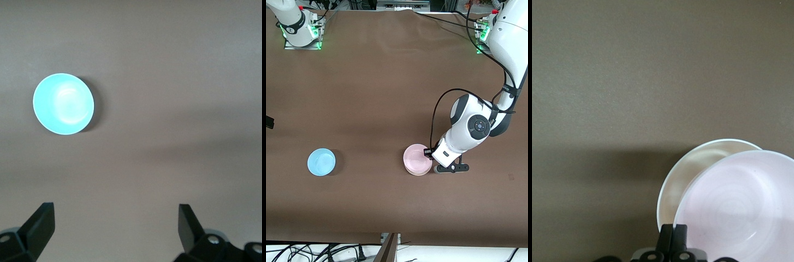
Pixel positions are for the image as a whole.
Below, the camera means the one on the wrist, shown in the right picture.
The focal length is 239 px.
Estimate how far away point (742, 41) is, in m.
0.227
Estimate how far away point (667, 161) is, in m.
0.224
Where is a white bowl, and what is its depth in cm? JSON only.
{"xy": [686, 177], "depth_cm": 22.7}
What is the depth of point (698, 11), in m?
0.214
